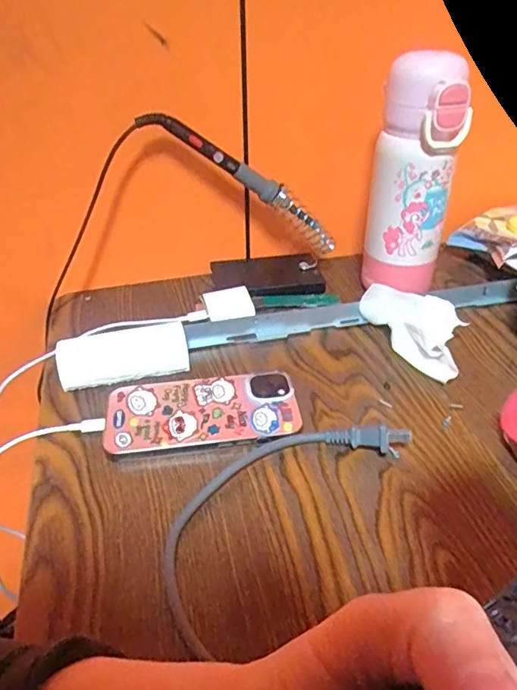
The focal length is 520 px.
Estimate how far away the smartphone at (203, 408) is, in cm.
40.2
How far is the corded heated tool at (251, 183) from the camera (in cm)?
48.6
